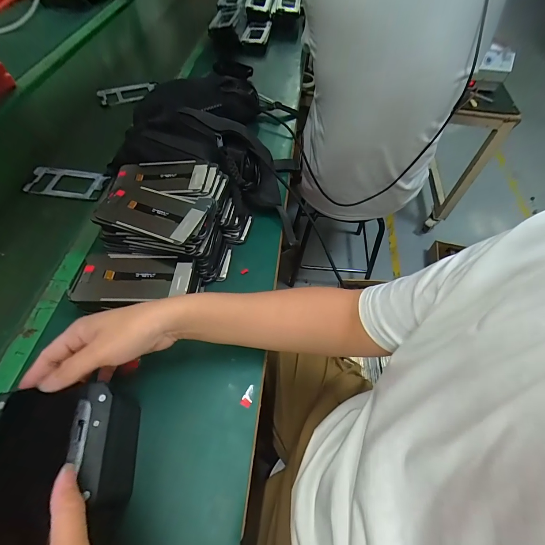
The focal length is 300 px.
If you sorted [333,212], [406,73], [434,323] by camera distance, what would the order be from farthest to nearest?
[333,212]
[406,73]
[434,323]

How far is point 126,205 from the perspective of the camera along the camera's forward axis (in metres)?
0.43

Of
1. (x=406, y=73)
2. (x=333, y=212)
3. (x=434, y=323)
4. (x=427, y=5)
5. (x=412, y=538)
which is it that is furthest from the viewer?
(x=333, y=212)

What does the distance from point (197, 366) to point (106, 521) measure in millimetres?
169

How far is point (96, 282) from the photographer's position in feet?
1.34

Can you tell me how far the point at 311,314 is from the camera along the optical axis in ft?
1.19

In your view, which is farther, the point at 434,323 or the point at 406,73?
the point at 406,73

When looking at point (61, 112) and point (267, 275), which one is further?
point (61, 112)

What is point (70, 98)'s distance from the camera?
2.476 ft

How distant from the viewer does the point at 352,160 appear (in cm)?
78.5

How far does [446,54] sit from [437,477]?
66.3 cm

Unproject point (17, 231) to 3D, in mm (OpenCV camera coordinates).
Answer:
(-444, -72, 523)

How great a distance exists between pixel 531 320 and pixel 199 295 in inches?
11.22

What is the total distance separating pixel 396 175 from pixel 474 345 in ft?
2.23

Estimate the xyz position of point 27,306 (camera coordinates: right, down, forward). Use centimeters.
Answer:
(-36.8, 5.1, 45.2)

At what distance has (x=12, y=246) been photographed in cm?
50.8

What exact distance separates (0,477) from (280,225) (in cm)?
51.8

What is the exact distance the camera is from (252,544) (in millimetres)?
572

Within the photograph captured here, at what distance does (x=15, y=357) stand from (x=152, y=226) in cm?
25.0

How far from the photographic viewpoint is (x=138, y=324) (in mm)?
293

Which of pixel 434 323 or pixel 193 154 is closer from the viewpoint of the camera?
pixel 434 323

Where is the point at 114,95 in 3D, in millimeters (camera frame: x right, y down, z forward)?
(-409, -457, 777)

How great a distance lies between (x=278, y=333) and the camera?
0.36 meters
